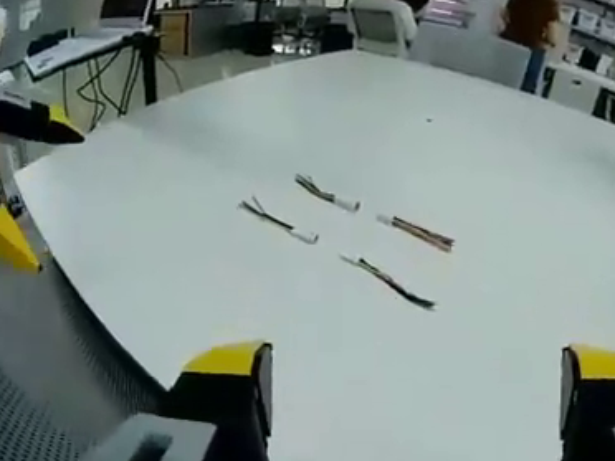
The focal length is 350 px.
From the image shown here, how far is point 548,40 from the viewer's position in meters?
1.72

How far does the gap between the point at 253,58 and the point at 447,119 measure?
171.12 inches

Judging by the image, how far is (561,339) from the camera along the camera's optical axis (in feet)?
0.72

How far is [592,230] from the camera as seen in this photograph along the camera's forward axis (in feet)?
1.09

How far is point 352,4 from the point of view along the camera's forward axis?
2.05m

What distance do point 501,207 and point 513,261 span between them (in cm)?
10.1

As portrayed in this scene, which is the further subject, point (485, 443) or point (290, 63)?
point (290, 63)

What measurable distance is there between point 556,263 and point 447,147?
27.4 cm

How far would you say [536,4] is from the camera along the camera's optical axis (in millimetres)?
1631

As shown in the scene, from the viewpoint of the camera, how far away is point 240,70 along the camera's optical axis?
12.436 ft

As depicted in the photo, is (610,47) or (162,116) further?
(610,47)

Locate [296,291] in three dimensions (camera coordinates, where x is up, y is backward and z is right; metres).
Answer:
(-0.049, -0.280, -0.010)

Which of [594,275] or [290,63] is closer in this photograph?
[594,275]

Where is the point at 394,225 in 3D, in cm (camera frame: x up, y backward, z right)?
(0.5, -34.5, 8.7)

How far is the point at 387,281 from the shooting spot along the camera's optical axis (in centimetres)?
28.5

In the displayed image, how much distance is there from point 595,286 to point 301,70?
843 mm

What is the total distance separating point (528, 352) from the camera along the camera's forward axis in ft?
0.71

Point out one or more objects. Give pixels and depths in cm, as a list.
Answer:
- white table (579, 291): 25.6 cm
